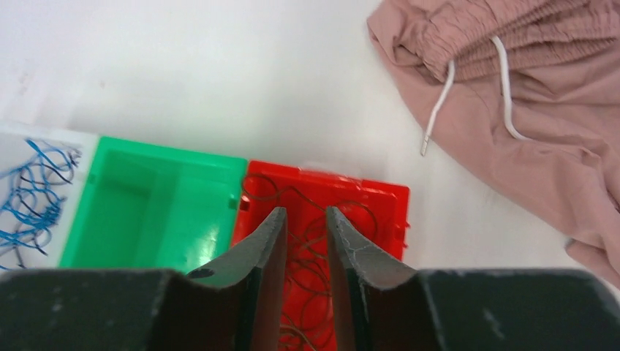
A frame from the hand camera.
> Of the surface at (348, 97) and the surface at (398, 191), is the latter farther from the camera?
No.
> Of the surface at (371, 181) and the surface at (315, 111), is the latter farther from the camera?
Yes.
> Of the surface at (107, 35) and the surface at (490, 195), is the latter farther from the camera?
No.
> Give me the depth of the surface at (379, 82). In m, please.
About 0.327 m.
> What is the direct line distance between the surface at (398, 191) and the surface at (315, 111) in m?
About 0.138 m.
> In three-dimensional space, how far apart are the surface at (107, 35) and the surface at (348, 97) in m?
About 0.281 m.
